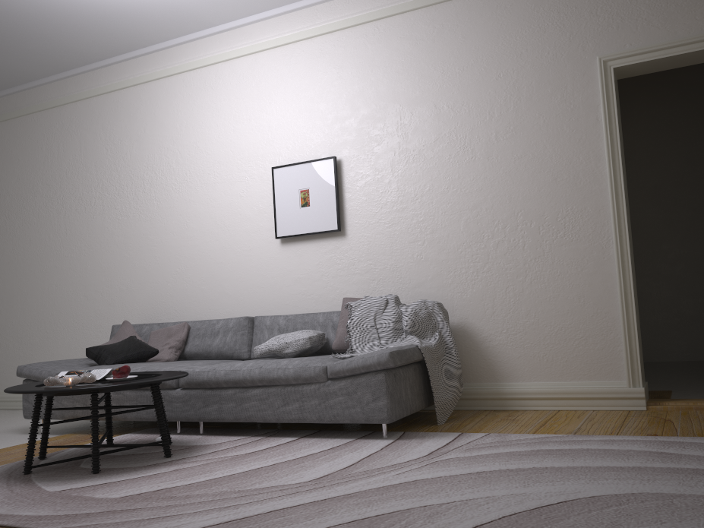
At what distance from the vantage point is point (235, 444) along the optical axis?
3875 millimetres

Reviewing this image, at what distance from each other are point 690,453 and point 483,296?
6.31ft

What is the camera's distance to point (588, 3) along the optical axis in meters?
4.37

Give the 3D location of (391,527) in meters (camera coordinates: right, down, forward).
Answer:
(0.13, 0.86, 2.19)

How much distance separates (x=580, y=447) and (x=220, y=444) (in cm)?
201

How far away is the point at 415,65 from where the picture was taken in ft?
16.1

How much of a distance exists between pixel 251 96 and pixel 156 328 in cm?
206

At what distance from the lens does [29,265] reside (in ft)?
22.1

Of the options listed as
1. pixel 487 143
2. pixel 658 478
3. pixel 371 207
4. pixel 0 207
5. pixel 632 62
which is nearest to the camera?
pixel 658 478

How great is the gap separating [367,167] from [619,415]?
245cm

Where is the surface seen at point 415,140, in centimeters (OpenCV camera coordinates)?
(47, -90, 490)

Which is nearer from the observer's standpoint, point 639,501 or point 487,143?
point 639,501

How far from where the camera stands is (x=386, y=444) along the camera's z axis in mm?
3562

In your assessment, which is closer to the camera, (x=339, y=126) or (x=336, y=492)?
(x=336, y=492)

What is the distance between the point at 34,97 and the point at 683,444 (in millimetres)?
6486

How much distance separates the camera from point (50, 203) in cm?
663

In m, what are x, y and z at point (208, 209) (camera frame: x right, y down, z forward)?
(-1.21, -0.46, 5.74)

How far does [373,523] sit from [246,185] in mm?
3775

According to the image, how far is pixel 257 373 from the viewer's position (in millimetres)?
4053

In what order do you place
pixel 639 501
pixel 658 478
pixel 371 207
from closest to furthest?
1. pixel 639 501
2. pixel 658 478
3. pixel 371 207

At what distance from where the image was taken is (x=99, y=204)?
6.33 m

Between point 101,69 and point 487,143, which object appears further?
point 101,69

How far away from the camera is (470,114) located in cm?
471
